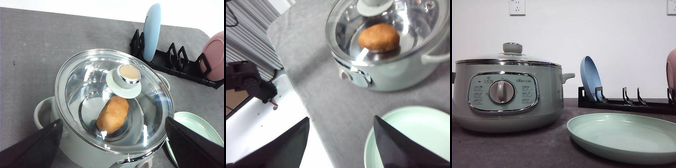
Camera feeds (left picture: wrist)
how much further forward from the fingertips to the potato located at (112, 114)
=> around 17.8 centimetres
